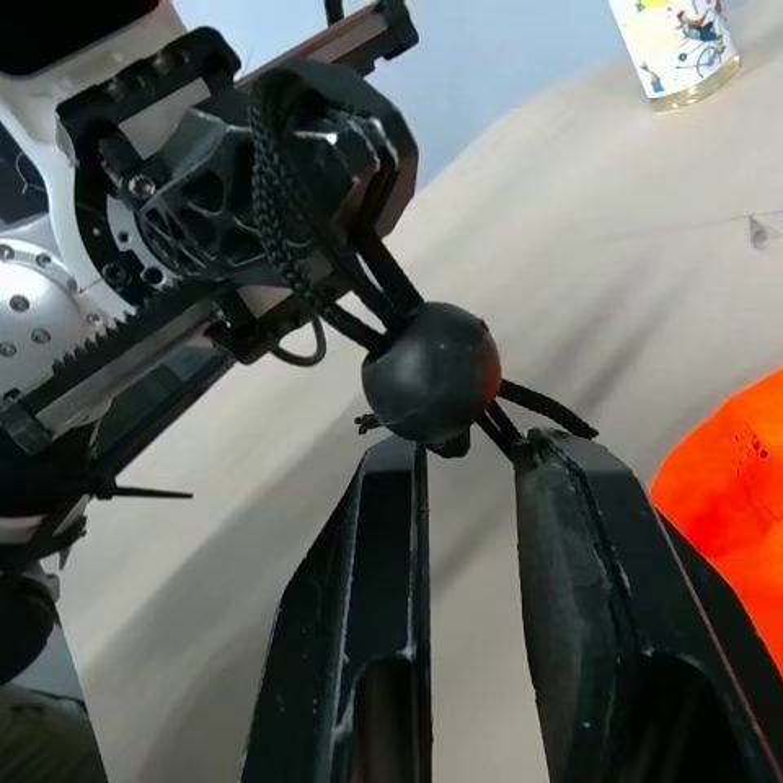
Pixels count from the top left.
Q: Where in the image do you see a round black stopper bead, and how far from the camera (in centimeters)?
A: x=433, y=376, 8.8 cm
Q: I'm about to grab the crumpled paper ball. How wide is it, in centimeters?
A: I can't find the crumpled paper ball in this picture.
